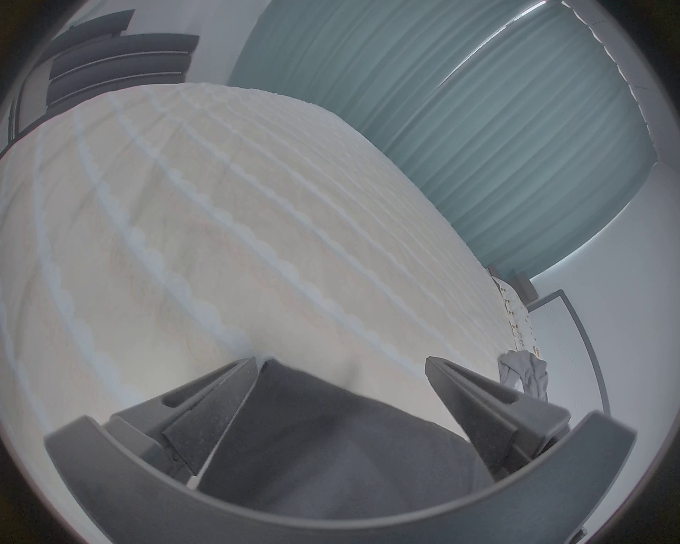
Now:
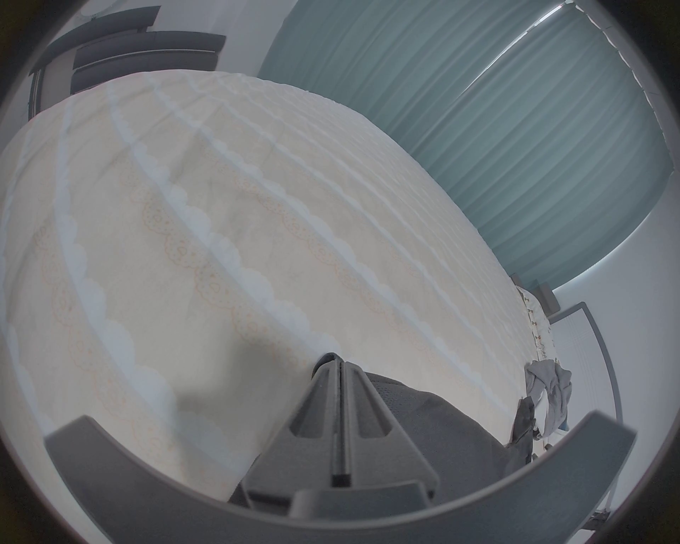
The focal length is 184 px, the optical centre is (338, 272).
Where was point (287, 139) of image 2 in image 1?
[241, 157]
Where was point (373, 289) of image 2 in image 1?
[316, 305]
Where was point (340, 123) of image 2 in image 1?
[306, 127]
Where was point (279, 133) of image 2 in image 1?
[235, 150]
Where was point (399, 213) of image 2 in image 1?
[356, 221]
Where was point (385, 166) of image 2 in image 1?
[349, 170]
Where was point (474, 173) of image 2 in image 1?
[448, 168]
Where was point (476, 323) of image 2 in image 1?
[436, 323]
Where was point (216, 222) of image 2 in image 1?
[170, 260]
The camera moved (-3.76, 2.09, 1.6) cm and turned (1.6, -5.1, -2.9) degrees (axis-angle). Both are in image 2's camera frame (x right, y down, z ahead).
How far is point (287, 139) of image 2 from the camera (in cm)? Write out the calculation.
In image 1: (241, 157)
Lens distortion: too large to triangulate
Depth ≈ 21.7 cm
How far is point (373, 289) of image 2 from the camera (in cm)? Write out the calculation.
In image 1: (316, 305)
Lens distortion: small
With the camera's turn undone = (316, 305) rotated by (-1.6, 5.1, 2.9) degrees = (331, 309)
Disparity in x = 331 − 373 = -42 px
Pixels from centre = 331 − 338 = -7 px
Depth = (focal length × move right − pixels from centre × move ahead) / disparity = (184 × (-3.76) − (-7) × 1.6) / (-42) = (-691.84 − (-11.2)) / (-42) = -680.64 / (-42) = 16.2 cm
